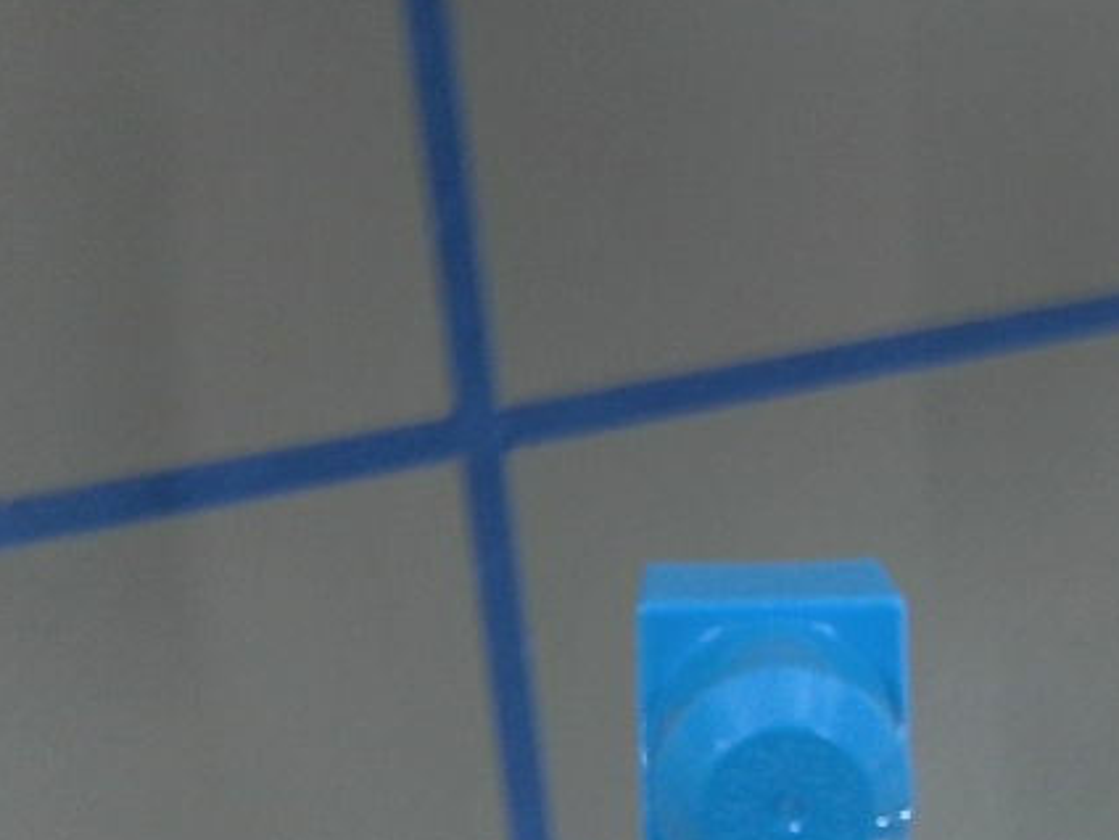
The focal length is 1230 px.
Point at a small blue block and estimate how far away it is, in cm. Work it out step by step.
Position in the image: (774, 661)
Endpoints: (643, 765), (909, 758)
Span in the image = √((909 - 643)² + (765 - 758)²) = 266 px
Real span ≈ 3.2 cm
Distance from the camera = focal length × real span / span in the image = 1230 × 3.2 / 266 = 14.8 cm
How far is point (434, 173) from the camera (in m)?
0.282
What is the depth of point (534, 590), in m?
0.300
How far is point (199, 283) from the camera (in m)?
0.270
